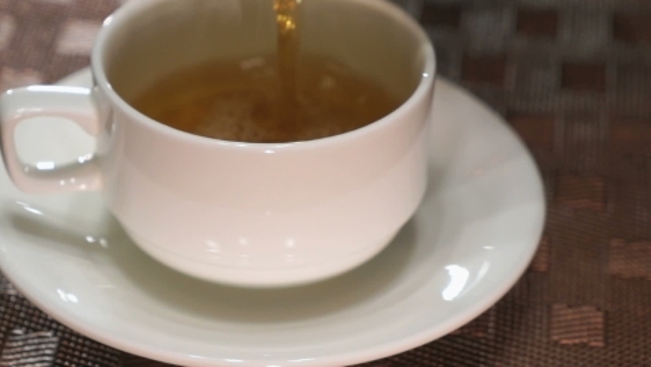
Measured in 3D, the distance from the amber tea at pixel (260, 101) to the white porcelain cup at pixel (243, 179) is 3 inches.
Along the camera's viewing axis, the cup handle is 13 inches out.
The image puts the cup interior at a depth of 15 inches.
Relative to the camera, the amber tea at pixel (260, 101) sits at a depth of 15 inches.
The distance between the lens and the white porcelain cup is 12 inches.
